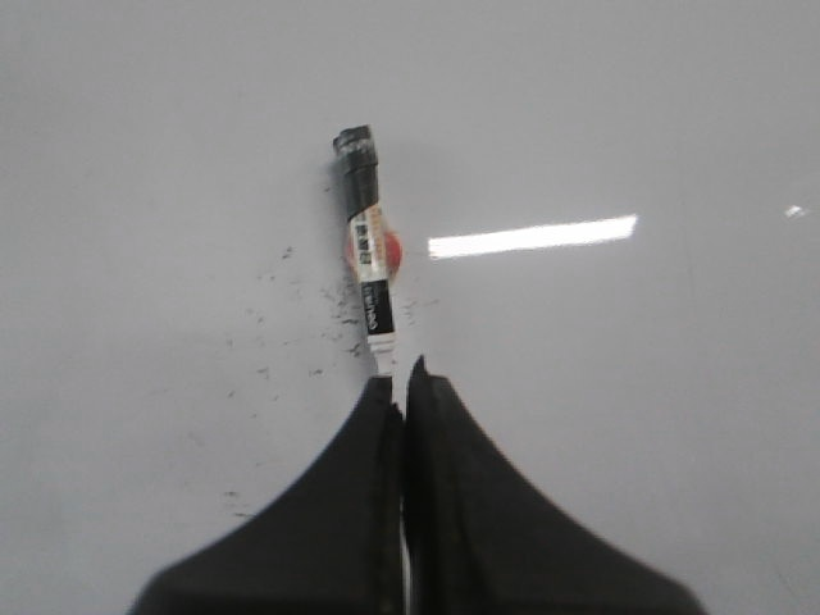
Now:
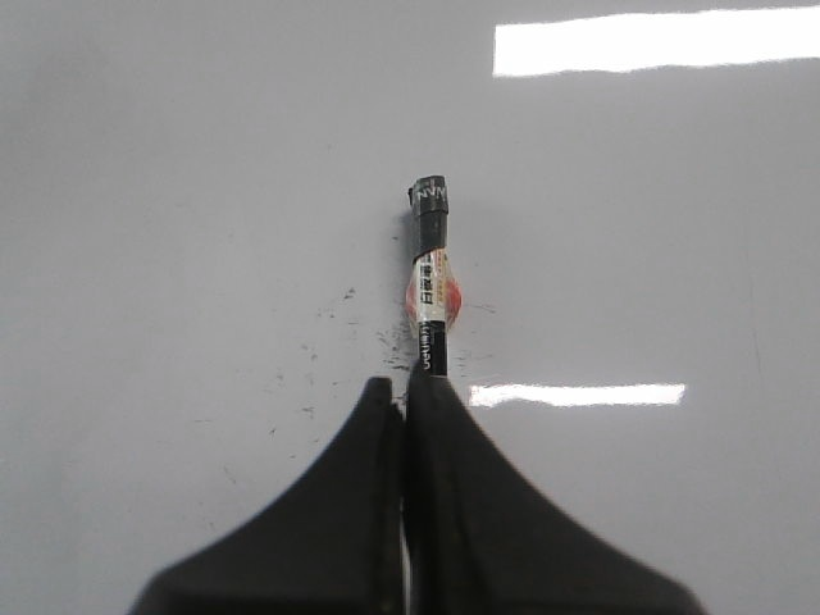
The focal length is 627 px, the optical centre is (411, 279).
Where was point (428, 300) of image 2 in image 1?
[367, 260]
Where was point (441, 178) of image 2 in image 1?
[366, 128]
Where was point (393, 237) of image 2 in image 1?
[325, 189]
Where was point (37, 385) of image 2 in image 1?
out of view
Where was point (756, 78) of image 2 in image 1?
out of view
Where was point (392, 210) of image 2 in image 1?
[319, 160]
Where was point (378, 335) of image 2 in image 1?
[322, 291]
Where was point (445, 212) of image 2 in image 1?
[374, 164]
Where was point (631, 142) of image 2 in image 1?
[564, 62]
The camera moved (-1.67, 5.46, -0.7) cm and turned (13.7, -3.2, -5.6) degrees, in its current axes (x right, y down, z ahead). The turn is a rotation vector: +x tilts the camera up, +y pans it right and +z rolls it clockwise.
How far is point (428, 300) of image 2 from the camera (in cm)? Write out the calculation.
Same point in image 1: (367, 260)
Lens distortion: small
Without the rotation = (367, 260) rotated by (-13.7, 3.2, 5.6) degrees = (396, 409)
Shift in y = 409 - 300 = 109 px
Pixels from centre = 409 - 279 = 130 px
Depth = (focal length × move down - pixels from centre × move ahead) / shift = (627 × 5.46 - 130 × (-0.7)) / 109 = (3423.42 - (-91)) / 109 = 3514.42 / 109 = 32.2 cm
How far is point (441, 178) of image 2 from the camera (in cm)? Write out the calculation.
Same point in image 1: (366, 128)
Lens distortion: small
Without the rotation = (366, 128) rotated by (-13.7, 3.2, 5.6) degrees = (409, 279)
Shift in y = 279 - 178 = 101 px
Pixels from centre = 279 - 279 = 0 px
Depth = (focal length × move down - pixels from centre × move ahead) / shift = (627 × 5.46 - 0 × (-0.7)) / 101 = (3423.42 - 0) / 101 = 3423.42 / 101 = 33.9 cm
